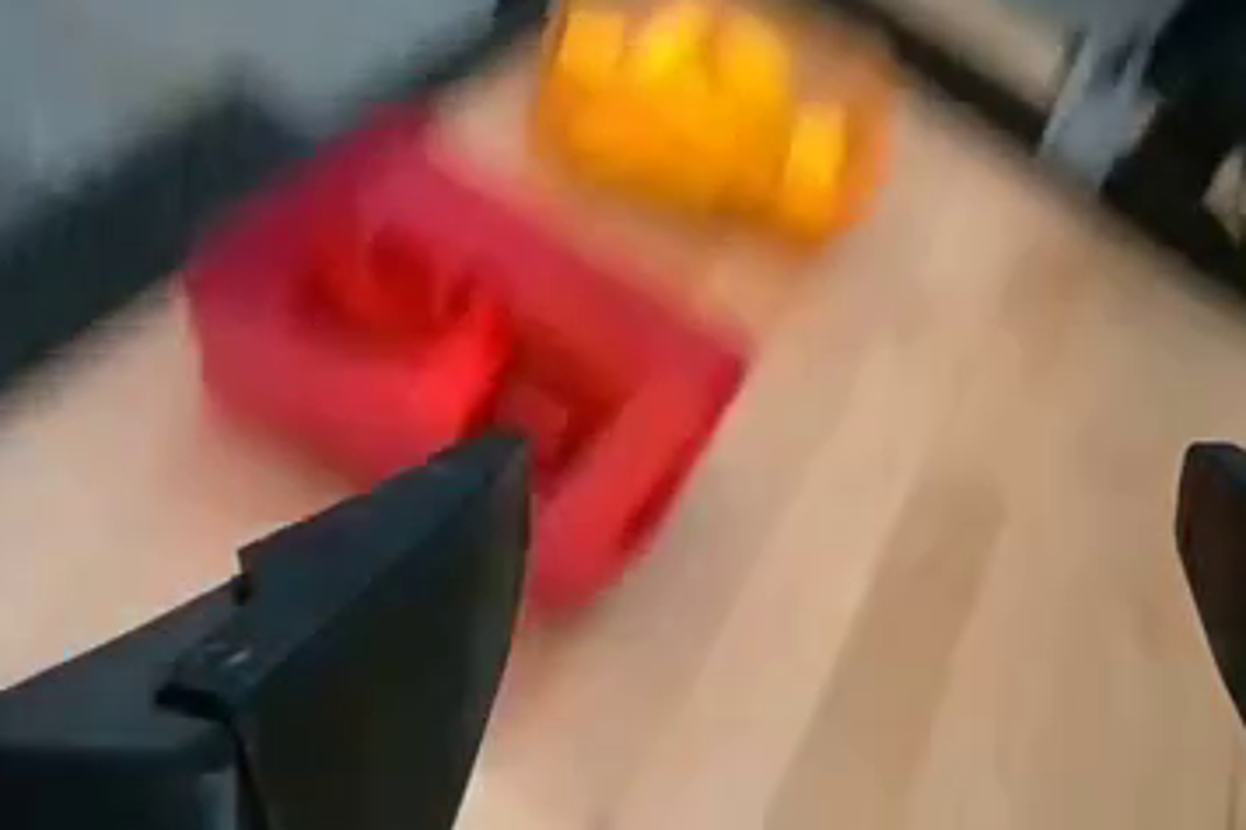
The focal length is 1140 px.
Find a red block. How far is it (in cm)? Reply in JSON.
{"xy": [407, 323], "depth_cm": 45.6}
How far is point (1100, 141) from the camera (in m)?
0.791
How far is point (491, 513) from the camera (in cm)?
9.3
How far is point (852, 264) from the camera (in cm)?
63.4
